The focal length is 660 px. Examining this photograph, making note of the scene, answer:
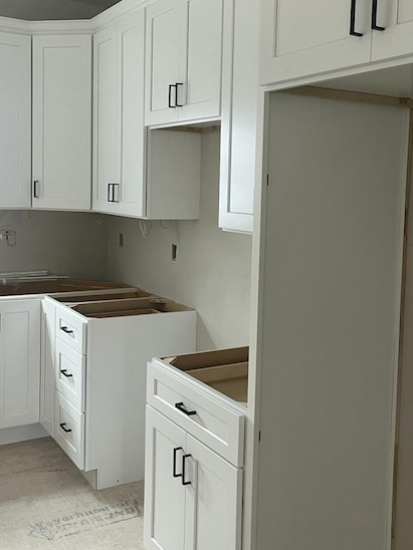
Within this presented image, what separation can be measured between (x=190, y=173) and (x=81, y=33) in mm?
1189

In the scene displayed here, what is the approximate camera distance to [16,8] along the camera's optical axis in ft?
13.9

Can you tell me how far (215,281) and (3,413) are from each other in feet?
4.86

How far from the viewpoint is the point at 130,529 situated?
3.09 meters

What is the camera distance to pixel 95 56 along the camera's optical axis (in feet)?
12.5

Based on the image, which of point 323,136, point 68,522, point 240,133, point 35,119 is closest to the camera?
point 323,136

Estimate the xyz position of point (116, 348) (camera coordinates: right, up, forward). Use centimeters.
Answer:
(-45, -37, 338)

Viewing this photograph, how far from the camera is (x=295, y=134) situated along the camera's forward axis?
6.37 ft

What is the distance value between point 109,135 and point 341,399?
2.15 meters

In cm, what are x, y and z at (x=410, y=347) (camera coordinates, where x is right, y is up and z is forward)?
(68, -24, 220)

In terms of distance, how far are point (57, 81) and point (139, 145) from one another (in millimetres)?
972

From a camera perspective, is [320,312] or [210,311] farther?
[210,311]

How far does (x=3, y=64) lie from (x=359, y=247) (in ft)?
8.95

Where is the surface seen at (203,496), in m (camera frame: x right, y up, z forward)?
(-0.01, -0.74, 2.27)

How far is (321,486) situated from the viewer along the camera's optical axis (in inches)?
84.2

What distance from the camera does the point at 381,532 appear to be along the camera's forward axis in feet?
7.55

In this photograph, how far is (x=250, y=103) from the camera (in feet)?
7.72

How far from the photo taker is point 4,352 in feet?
12.6

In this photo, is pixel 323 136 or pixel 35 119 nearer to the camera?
pixel 323 136

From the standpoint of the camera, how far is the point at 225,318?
10.9 feet

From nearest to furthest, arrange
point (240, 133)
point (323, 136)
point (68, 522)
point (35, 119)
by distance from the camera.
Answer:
point (323, 136), point (240, 133), point (68, 522), point (35, 119)

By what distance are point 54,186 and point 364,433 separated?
254cm

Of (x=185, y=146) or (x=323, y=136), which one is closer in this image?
(x=323, y=136)
